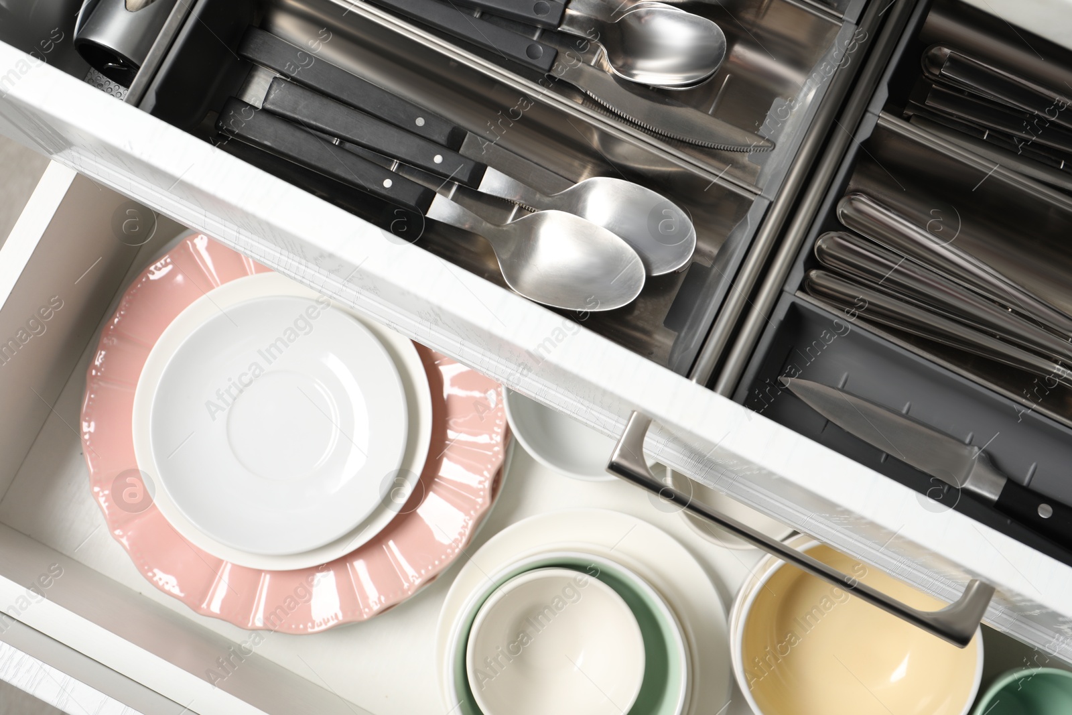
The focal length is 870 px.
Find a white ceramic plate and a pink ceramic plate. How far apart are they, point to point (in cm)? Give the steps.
White ceramic plate: at (375, 482), depth: about 50.5 cm
Pink ceramic plate: at (294, 590), depth: about 50.8 cm
Gap in the image plane: about 8.0 cm
Depth gap = 50.8 - 50.5 = 0.3 cm
Distance = sqrt(gap in the image plane^2 + depth gap^2) = sqrt(8.0^2 + 0.3^2) = 8.0 cm
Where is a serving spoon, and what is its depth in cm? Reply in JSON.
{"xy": [469, 171], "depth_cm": 43.2}
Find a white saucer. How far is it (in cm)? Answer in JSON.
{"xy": [327, 484], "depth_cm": 51.9}
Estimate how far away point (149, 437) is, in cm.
51.2
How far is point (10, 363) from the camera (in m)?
0.50
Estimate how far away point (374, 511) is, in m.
0.50
